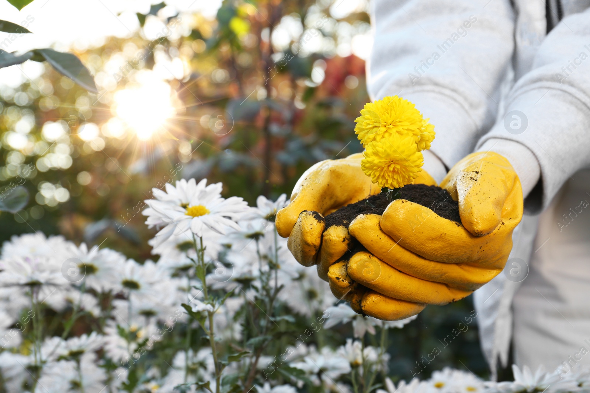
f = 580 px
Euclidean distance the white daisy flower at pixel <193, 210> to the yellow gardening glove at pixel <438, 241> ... 18.4 cm
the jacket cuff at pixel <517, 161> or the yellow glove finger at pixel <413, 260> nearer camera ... The yellow glove finger
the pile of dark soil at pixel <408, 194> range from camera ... 44.2 cm
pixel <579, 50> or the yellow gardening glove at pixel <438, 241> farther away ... Pixel <579, 50>
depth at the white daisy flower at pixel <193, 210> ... 44.8 cm
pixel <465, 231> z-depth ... 39.0 cm
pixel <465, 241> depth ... 39.1 cm
